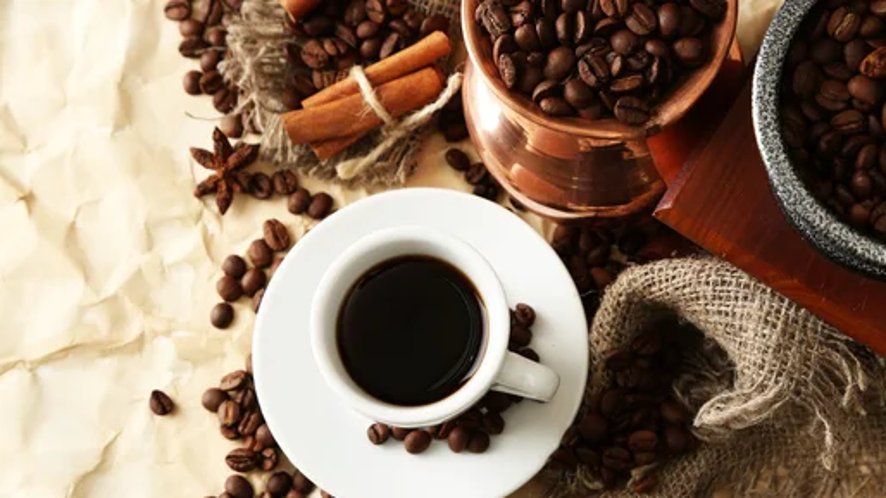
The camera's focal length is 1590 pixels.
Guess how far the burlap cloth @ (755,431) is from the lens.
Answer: around 61.9 centimetres
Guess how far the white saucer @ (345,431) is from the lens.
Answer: around 59.2 centimetres
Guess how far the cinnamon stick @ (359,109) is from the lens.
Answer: around 63.8 centimetres
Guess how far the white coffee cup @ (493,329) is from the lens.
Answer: around 53.6 centimetres
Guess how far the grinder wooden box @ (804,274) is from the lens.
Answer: around 55.6 centimetres
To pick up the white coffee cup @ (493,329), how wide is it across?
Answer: around 6.7 centimetres
